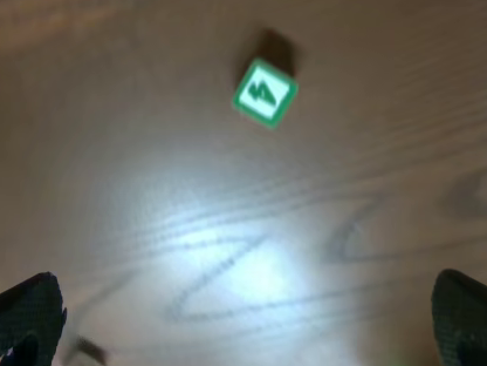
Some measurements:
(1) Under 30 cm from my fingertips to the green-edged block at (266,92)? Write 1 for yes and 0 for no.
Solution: 1
